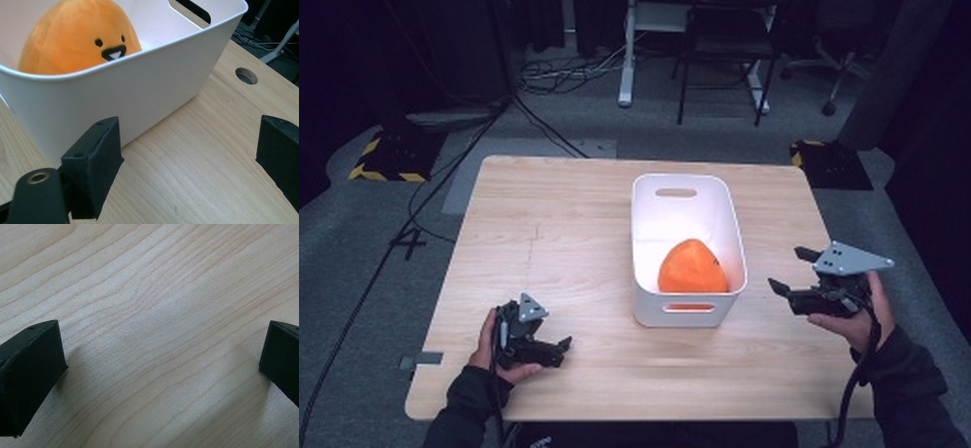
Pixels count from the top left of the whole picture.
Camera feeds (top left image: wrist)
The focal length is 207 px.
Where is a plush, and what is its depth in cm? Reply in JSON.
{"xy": [78, 35], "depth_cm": 15.0}
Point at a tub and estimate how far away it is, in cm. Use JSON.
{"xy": [137, 85], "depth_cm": 15.8}
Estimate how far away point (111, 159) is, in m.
0.09
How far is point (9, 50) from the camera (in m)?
0.24
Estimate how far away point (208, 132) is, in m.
0.30
